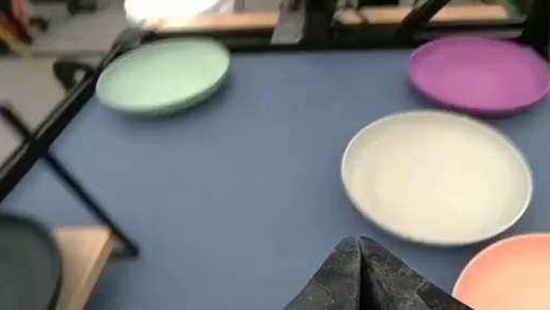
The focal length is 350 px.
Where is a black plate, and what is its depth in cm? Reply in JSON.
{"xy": [19, 258], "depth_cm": 28.3}
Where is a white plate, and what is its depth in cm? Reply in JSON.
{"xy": [435, 172], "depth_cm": 39.5}
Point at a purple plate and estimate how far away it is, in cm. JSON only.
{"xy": [482, 76], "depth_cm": 52.4}
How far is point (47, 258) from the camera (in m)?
0.274
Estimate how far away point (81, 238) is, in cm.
30.6
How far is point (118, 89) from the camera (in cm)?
53.5
